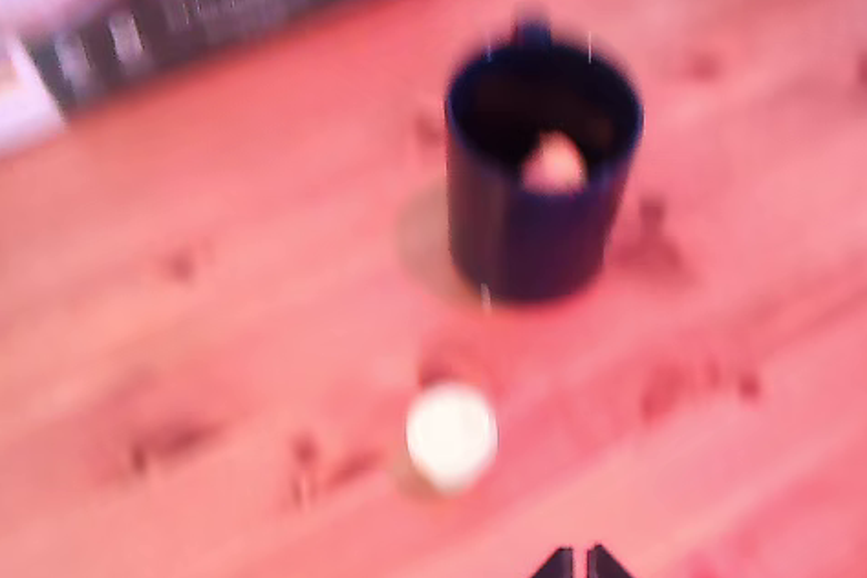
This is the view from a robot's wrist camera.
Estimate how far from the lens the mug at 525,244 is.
Roughly 14.3 inches
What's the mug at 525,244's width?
Roughly 3.0 inches
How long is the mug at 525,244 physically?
Roughly 4.7 inches
